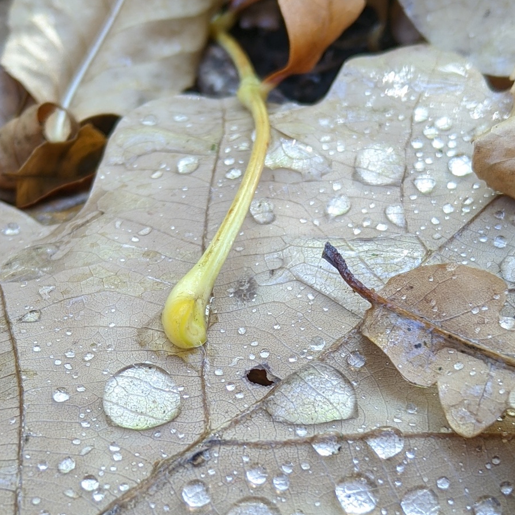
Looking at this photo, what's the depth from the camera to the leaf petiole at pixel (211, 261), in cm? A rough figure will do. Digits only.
10
